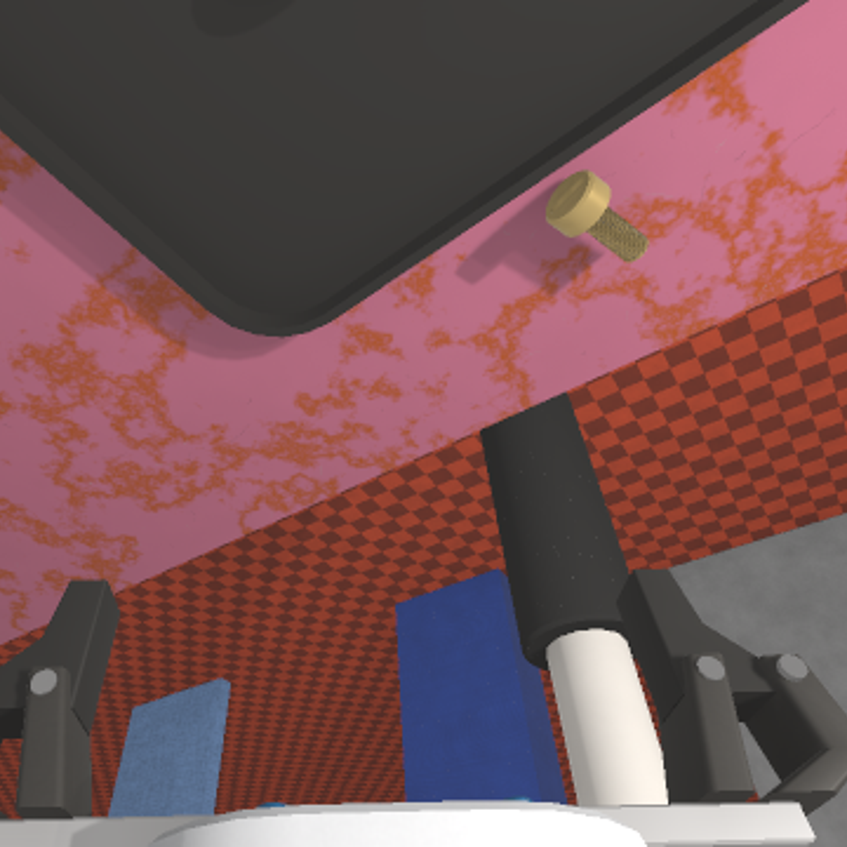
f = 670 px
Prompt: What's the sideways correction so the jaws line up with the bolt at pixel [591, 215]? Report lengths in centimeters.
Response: Right by 8.9 centimeters

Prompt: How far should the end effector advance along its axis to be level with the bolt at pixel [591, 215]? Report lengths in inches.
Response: ~5.9 inches

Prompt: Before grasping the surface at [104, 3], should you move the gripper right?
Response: No

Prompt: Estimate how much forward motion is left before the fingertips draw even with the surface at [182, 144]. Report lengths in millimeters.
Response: ~174 millimeters

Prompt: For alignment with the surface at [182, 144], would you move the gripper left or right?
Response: Left

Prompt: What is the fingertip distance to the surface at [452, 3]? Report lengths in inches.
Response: ~7.4 inches

